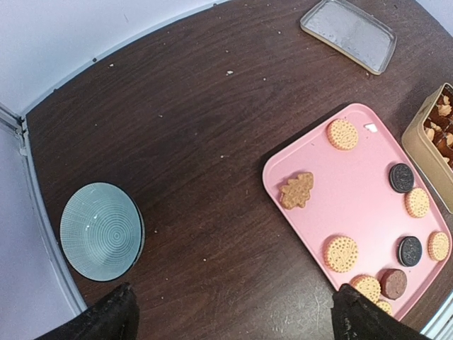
Turn this photo upside down. Is the gripper then to the left or right of the round cookie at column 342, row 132? Answer: right
From the camera's view, is it false that the round cookie is to the right of the gripper? Answer: no
